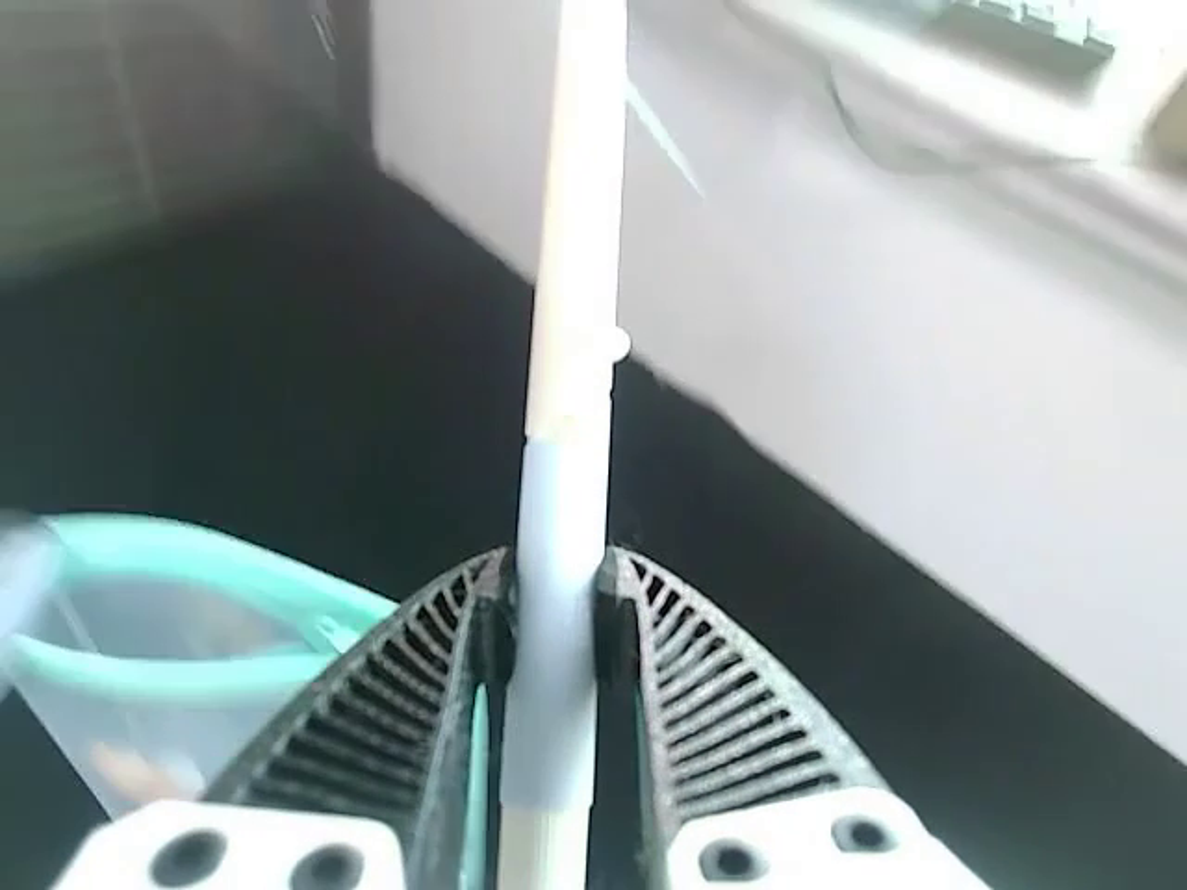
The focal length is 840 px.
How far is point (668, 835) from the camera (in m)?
0.08
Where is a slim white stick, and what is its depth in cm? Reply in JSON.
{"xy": [546, 796], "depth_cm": 12.9}
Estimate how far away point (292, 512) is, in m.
0.50
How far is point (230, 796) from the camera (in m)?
0.08
